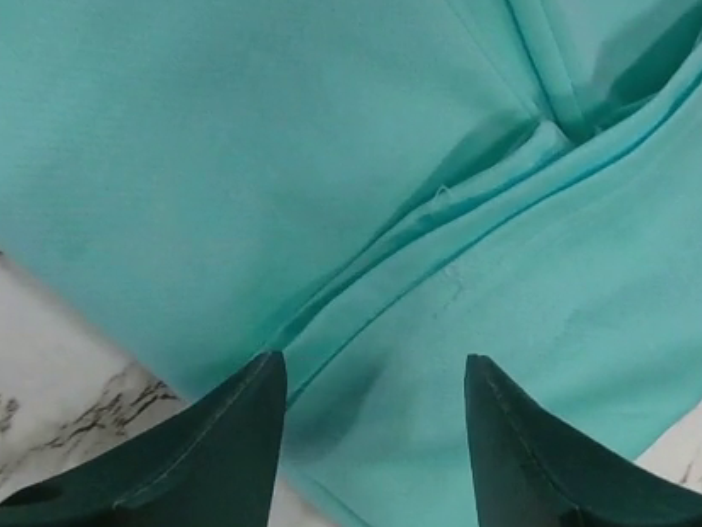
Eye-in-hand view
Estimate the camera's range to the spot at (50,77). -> Looks like 5.7 in.
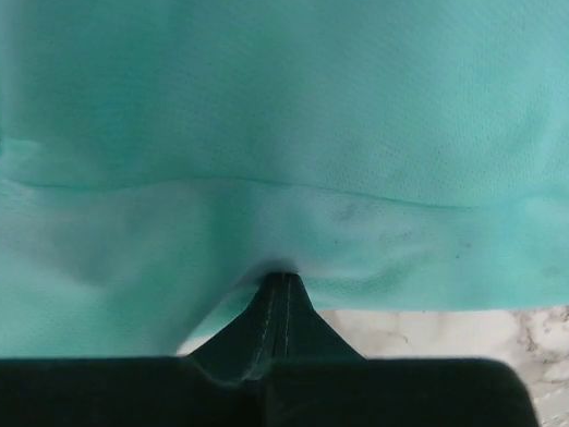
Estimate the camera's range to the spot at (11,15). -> Looks like 3.5 in.
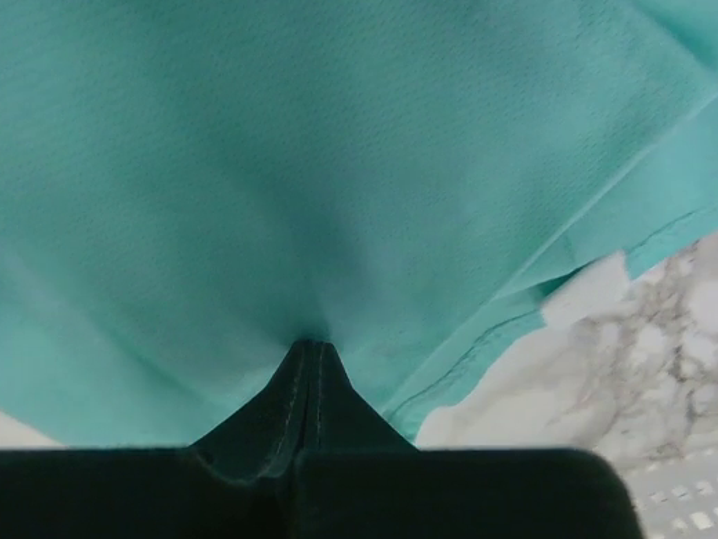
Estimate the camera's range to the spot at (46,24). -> Looks like 3.4 in.
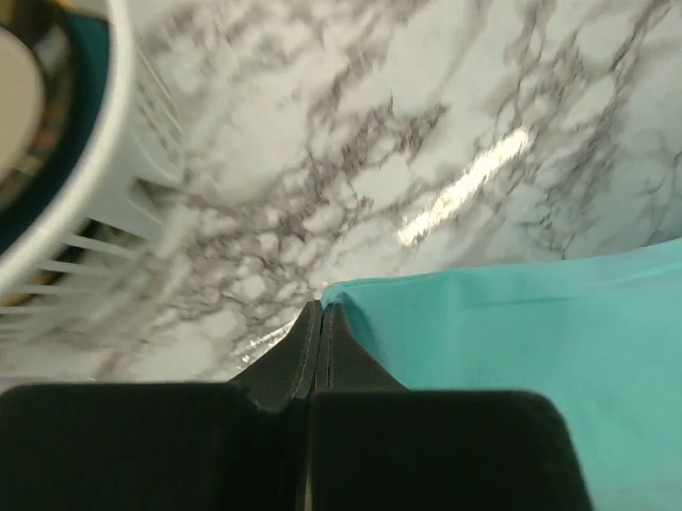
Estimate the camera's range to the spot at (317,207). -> Looks like 15.5 in.
